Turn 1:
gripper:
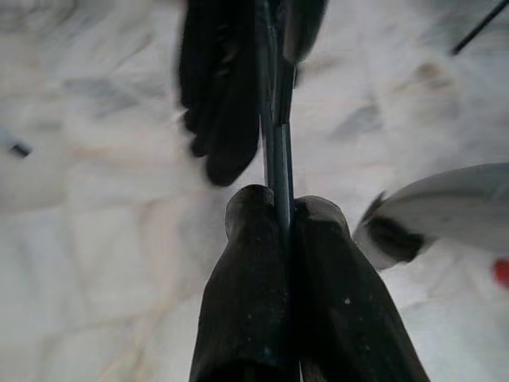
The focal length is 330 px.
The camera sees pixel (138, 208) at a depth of 814 mm.
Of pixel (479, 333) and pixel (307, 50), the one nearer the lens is pixel (307, 50).
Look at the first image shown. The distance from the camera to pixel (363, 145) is 932 mm.
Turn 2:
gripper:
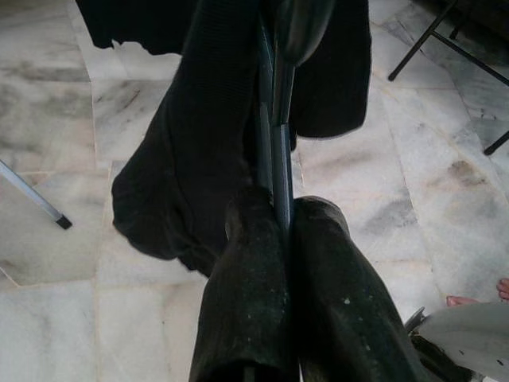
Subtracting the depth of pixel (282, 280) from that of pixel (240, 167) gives 82 mm.
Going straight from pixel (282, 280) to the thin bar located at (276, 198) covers 25 mm.
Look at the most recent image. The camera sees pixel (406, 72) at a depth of 1244 mm.
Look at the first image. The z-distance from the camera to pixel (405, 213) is 392 mm.
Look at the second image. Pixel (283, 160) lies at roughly 85 mm from the camera.
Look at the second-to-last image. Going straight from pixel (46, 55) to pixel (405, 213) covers 970 mm.
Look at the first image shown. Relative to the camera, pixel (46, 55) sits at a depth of 862 mm.
